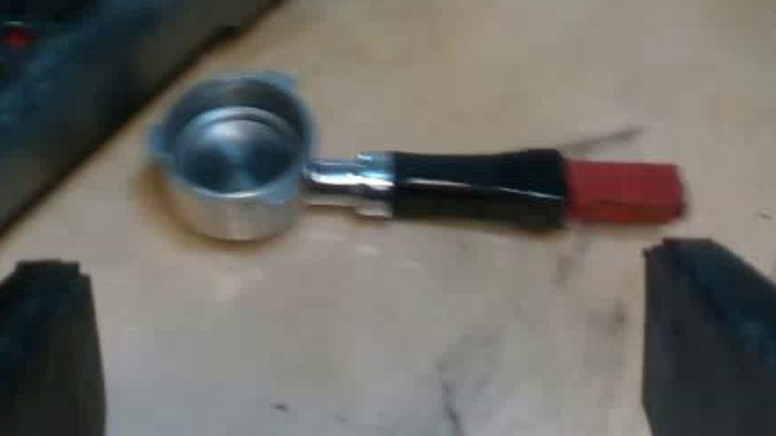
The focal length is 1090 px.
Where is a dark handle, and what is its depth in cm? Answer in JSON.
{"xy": [516, 189], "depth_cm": 42.4}
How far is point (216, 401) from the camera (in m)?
0.38
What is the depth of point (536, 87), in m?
0.49
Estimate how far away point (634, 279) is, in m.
0.43
